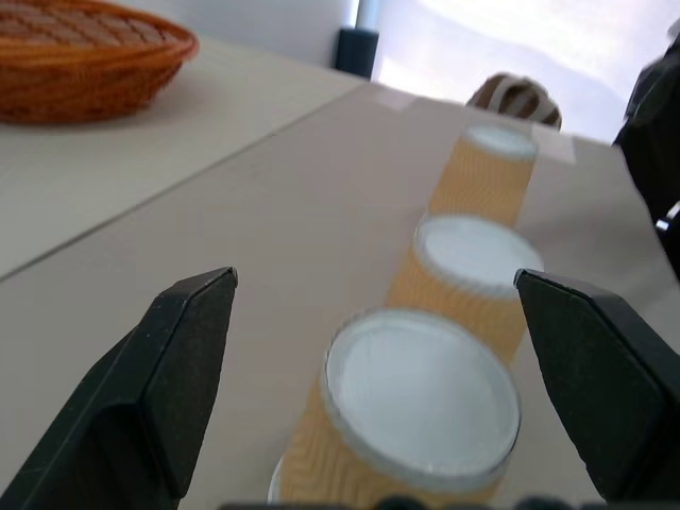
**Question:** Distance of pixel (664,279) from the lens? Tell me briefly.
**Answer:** Roughly 32.6 cm.

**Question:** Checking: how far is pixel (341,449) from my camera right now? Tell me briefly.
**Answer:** Somewhere near 9.5 cm.

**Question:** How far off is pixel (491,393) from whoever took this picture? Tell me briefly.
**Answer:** It's roughly 10.6 cm from the lens.

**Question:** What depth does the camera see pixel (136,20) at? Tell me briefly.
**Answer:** It's about 50.2 cm away.

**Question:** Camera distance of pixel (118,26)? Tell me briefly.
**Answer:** Roughly 50.3 cm.

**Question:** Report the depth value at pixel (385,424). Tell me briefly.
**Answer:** 9.4 cm or so.

